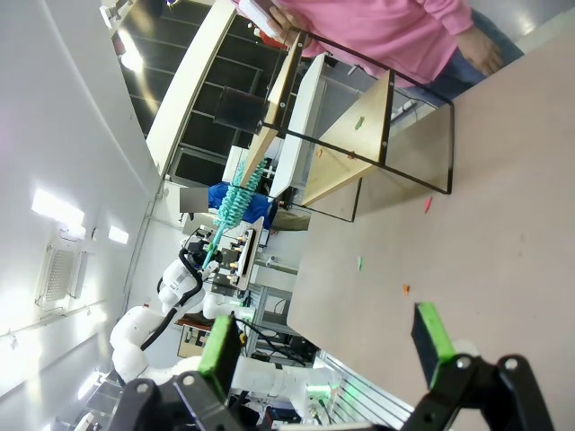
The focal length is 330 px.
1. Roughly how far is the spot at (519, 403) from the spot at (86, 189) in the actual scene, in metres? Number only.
3.577
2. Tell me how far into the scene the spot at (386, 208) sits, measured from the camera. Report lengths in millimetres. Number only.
754
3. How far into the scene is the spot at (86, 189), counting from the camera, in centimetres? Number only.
294.9
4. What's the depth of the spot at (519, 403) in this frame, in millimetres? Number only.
64
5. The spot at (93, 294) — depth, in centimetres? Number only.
394.1
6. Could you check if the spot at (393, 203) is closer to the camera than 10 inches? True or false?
false
